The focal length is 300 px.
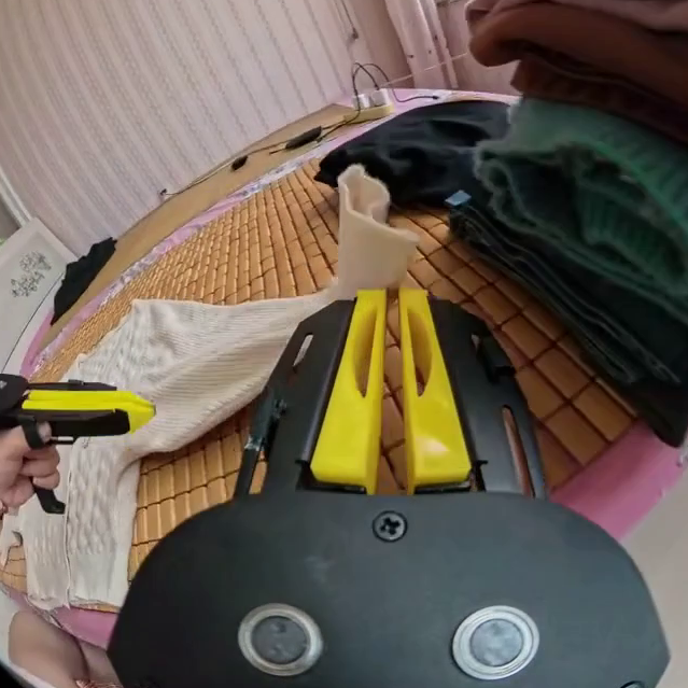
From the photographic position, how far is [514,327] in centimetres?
26.3

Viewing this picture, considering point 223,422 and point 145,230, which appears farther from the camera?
point 145,230

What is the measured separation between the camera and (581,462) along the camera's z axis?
0.18 m

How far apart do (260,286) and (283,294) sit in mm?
73

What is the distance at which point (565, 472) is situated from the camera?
0.589ft

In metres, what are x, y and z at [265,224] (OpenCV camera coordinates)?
(-0.196, -0.277, 0.680)

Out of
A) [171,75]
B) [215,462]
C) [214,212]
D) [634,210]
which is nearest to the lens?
[634,210]

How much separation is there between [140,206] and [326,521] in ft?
8.19

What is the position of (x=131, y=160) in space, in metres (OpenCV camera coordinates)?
(-1.528, -1.150, 1.575)

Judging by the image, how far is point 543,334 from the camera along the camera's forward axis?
244 millimetres

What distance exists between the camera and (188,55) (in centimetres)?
122.3

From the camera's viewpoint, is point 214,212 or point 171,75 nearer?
point 214,212

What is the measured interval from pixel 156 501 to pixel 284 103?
7.226 feet

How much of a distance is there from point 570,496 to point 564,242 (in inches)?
7.37

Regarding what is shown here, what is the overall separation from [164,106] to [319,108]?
1080mm

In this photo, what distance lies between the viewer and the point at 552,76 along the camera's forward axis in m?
0.14

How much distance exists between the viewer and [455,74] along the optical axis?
1330 mm

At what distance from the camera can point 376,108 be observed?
907mm

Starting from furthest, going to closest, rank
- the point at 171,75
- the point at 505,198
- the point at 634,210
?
the point at 171,75, the point at 505,198, the point at 634,210

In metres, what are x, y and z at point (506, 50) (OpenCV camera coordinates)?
(0.137, -0.257, 0.156)

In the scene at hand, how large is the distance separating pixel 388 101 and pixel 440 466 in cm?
125.1

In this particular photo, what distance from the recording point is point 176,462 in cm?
35.5
